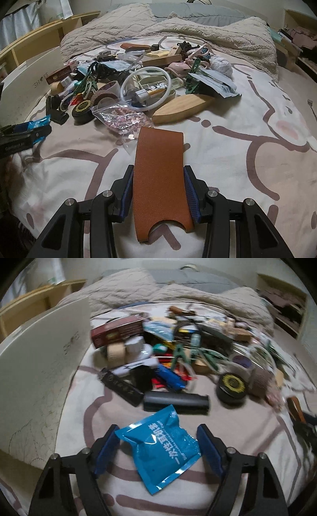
Work out how far the point at (200, 192) is from the camera's viewpoint.
~78 millimetres
In terms of depth, which comes first from the camera: the pale wooden boat-shaped block at pixel (182, 109) or the point at (101, 74)?
the pale wooden boat-shaped block at pixel (182, 109)
distance from camera to the point at (158, 62)?
~232 millimetres
Would you say the point at (140, 61) sits under 600 millimetres away from the camera? Write 1 for yes and 0 for no.
1
what depth is the point at (94, 237) at
~40 millimetres
How far is the point at (153, 119) from me, looking through this camera?
~170 millimetres
Tell me the distance between the point at (101, 74) and the pale wooden boat-shaped block at pixel (182, 109).
~195 millimetres
distance from camera to the point at (260, 113)?
~169 millimetres
